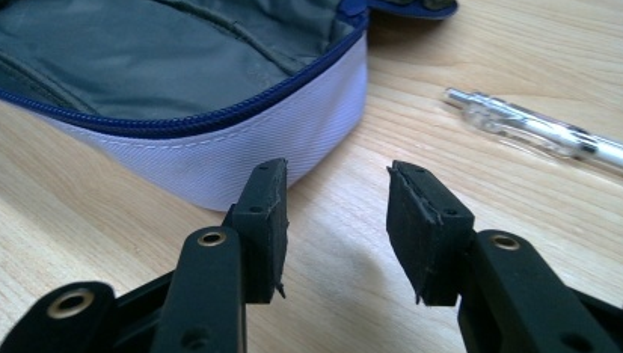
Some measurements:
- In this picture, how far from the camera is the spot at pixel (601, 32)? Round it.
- It's about 8 in away.
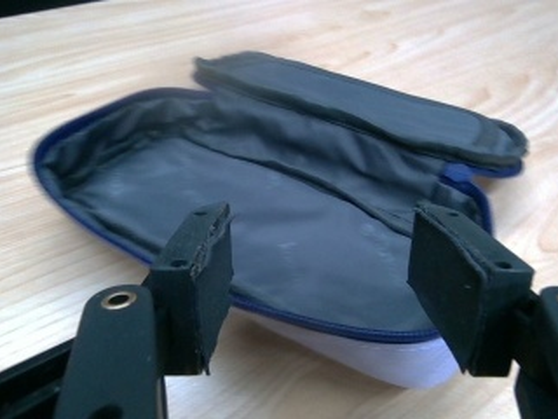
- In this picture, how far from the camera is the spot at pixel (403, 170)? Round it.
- It's about 9 in away.
